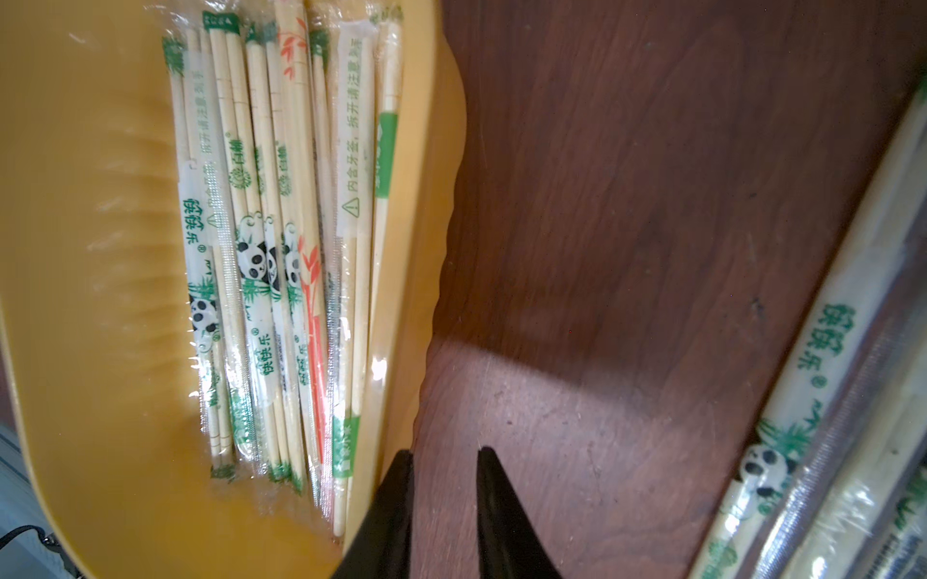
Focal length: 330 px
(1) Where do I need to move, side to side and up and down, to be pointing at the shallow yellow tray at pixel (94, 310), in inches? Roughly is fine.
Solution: Shift 6 inches left and 0 inches up.
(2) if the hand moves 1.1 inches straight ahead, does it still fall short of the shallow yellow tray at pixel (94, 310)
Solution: Yes.
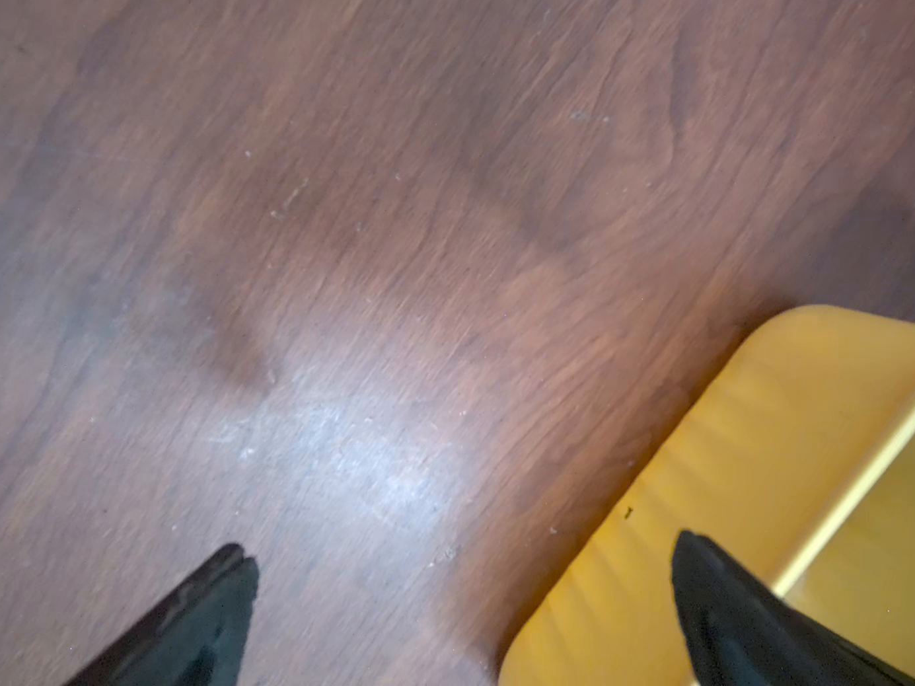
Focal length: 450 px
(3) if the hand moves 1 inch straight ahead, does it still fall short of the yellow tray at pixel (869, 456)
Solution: Yes.
